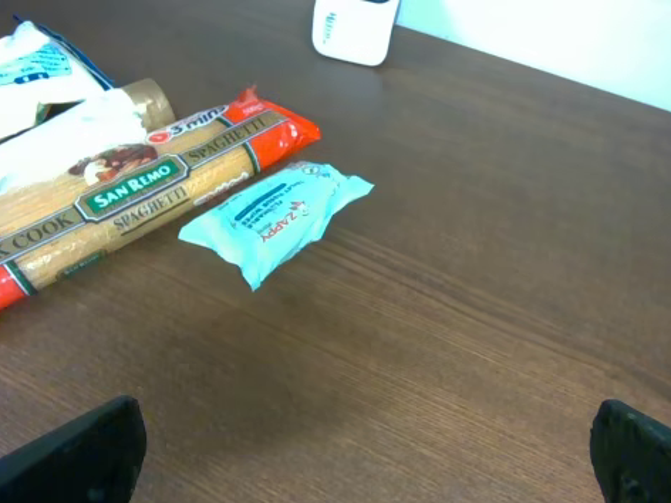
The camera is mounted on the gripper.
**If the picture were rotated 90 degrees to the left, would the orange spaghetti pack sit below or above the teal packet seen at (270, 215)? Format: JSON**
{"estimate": "below"}

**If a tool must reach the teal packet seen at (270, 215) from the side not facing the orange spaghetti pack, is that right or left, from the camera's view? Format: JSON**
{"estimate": "right"}

